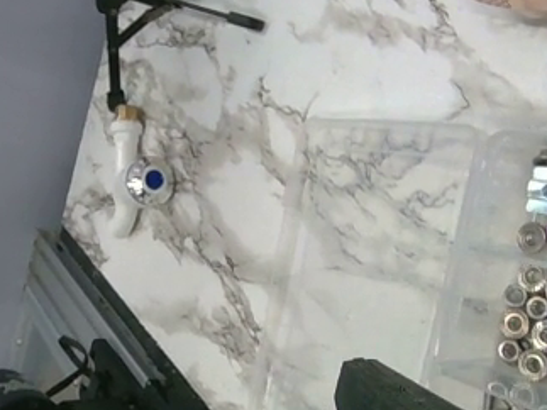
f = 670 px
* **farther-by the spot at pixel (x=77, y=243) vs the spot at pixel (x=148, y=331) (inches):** 5
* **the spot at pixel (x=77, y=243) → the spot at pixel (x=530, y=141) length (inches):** 18
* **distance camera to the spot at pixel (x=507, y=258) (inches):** 12
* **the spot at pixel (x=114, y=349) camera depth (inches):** 23
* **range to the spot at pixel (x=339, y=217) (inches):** 15
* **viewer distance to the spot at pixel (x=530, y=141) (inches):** 12
